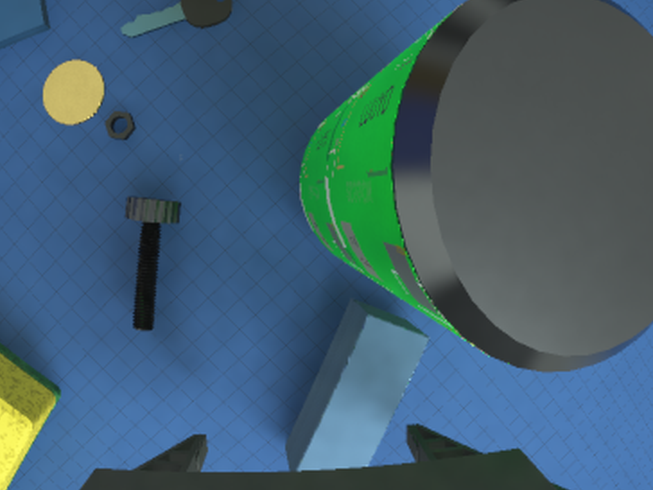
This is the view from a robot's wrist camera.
Is the can at (519, 176) farther from the camera than the block at (356, 390)?
[1] Yes
[2] No
Answer:
[2] No
How far is the coin at (74, 92) from the bolt at (148, 257)?
[1] 6.8 cm
[2] 3.2 cm
Answer:
[1] 6.8 cm
Check: the key at (189, 9) nearer than 40 cm to camera?
[1] Yes
[2] No
Answer:
[1] Yes
How far away does the bolt at (148, 257) sit from the point where this was shot?
[1] 3.9 cm
[2] 16.7 cm
[3] 8.0 cm
[4] 1.9 cm
Answer:
[2] 16.7 cm
Determine whether the surface at (198, 370) is located at a distance greater than 10 cm from the camera.
[1] No
[2] Yes
Answer:
[2] Yes
